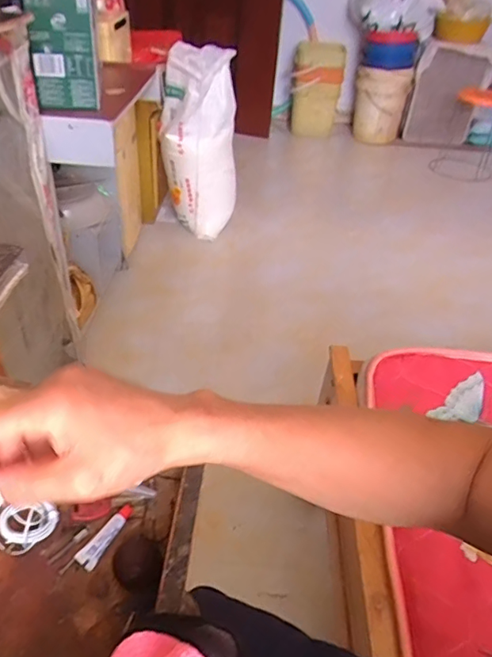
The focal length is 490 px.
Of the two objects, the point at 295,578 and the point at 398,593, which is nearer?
the point at 398,593

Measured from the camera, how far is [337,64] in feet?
7.472

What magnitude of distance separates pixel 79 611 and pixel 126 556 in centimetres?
5.5

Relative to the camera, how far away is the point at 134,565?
1.457ft

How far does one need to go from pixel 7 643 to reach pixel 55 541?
3.23 inches

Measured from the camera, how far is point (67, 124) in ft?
3.194

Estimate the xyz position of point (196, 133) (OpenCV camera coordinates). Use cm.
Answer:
(-17.4, -68.6, 170.5)

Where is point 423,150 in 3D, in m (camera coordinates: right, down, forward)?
(0.846, -0.853, 2.355)

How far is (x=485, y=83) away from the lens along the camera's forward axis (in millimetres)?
1896

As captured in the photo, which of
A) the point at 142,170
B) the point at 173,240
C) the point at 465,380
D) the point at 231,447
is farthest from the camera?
the point at 173,240

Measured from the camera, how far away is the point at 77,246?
1.420 meters

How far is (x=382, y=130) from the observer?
2413mm

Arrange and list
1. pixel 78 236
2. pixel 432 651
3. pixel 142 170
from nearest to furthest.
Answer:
1. pixel 432 651
2. pixel 78 236
3. pixel 142 170

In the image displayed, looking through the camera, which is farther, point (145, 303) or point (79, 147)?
point (145, 303)

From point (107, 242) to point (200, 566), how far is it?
1059 millimetres

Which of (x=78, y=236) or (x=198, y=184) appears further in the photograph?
(x=198, y=184)

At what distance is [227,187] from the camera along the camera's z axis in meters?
1.887

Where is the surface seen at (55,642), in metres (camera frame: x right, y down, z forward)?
(-0.150, 0.245, 0.393)

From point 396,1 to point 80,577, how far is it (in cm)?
233.3

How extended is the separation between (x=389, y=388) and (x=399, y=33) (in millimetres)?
1891

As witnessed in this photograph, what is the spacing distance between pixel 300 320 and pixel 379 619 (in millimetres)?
1267

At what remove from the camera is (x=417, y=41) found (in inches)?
82.95

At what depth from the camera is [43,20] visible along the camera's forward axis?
0.901 metres
